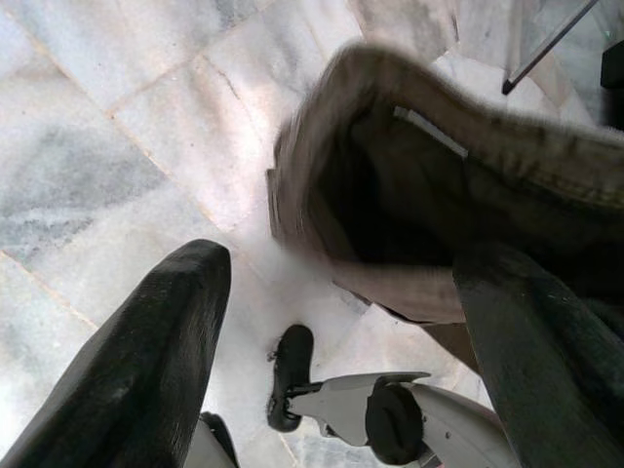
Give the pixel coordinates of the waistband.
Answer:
(468, 194)

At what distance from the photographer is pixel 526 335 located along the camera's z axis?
0.227 ft

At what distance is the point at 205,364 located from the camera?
0.247 ft

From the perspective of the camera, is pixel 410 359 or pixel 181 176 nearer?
pixel 181 176

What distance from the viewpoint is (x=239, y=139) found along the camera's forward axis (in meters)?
0.710

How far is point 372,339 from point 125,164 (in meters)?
0.567

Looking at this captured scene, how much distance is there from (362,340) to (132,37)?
2.247 ft

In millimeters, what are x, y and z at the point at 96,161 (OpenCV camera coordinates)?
(-340, -112, 607)

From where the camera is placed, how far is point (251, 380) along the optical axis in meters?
0.683

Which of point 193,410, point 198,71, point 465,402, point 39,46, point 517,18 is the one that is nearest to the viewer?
point 193,410

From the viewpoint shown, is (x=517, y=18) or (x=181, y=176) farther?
(x=517, y=18)

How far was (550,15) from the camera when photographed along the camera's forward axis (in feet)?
3.820

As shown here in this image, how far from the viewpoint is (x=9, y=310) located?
1.806 ft

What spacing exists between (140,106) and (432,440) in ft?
2.047

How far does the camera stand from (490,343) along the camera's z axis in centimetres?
8.1

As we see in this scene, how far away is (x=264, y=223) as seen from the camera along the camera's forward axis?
2.373 ft

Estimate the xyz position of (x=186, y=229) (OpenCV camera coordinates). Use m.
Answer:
(-0.217, -0.007, 0.664)

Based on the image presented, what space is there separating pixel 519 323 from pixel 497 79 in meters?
1.153
